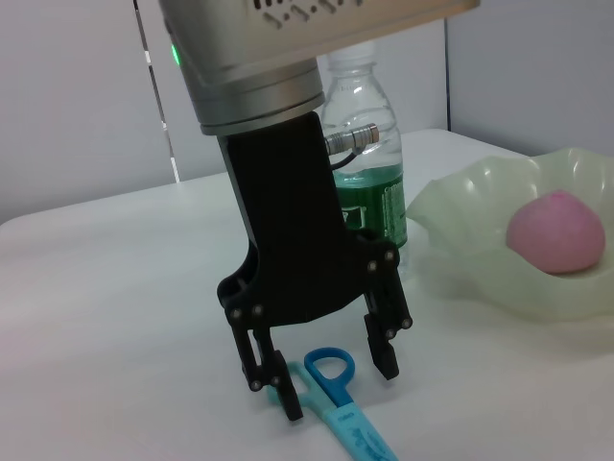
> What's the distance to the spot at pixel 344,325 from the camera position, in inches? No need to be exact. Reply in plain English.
Looking through the camera, the spot at pixel 344,325 is about 15 in away.
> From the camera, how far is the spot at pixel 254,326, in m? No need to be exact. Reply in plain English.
The z-distance from the camera to the spot at pixel 254,326 is 0.27 m.
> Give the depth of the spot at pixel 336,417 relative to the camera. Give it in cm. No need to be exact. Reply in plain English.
In camera coordinates, the spot at pixel 336,417 has a depth of 30 cm.
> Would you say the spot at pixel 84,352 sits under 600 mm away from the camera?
yes
